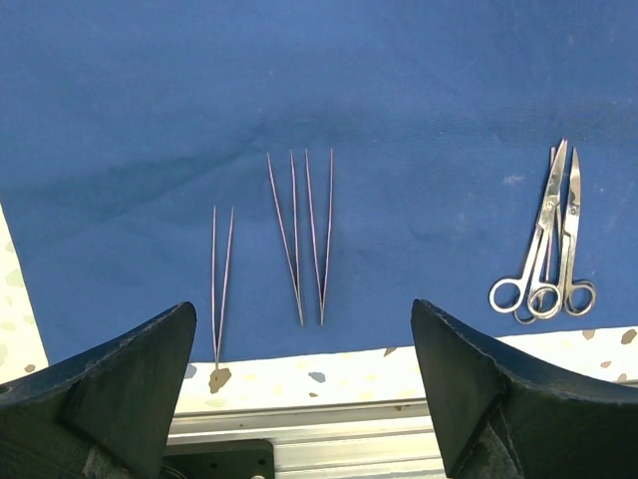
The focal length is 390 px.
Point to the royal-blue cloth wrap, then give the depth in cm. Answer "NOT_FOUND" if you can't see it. (399, 100), 25.9 cm
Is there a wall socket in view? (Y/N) N
